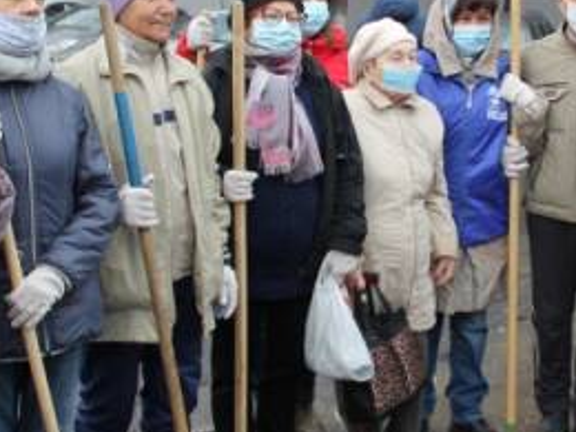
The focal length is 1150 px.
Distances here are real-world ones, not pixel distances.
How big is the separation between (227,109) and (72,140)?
2.90ft

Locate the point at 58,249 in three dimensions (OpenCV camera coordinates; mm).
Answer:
(-636, 91, 3273)

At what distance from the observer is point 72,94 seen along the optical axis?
340cm

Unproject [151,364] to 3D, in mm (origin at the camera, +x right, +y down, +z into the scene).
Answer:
(-457, 501, 3959)

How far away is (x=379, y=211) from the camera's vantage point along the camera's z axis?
441cm

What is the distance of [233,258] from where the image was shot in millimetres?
4191

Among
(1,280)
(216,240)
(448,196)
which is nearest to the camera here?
(1,280)

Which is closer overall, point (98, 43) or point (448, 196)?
point (98, 43)

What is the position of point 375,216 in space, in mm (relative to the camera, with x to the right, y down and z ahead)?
(338, 0, 4412)

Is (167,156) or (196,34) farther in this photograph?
(196,34)

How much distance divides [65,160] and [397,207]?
4.99 ft

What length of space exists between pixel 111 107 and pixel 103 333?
700 millimetres

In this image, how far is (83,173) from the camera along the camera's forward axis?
3.38 meters

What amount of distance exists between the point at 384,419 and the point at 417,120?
1.21 m

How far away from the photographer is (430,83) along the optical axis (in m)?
4.77

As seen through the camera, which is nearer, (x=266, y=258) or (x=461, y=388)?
(x=266, y=258)

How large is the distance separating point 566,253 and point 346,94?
3.78 ft

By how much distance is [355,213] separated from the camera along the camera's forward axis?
427cm

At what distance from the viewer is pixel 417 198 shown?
4.49 meters

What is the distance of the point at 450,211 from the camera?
4.69m

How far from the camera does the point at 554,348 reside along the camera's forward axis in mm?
4883

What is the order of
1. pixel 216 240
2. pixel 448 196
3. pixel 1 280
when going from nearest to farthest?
pixel 1 280 < pixel 216 240 < pixel 448 196

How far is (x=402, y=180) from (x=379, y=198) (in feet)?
0.36
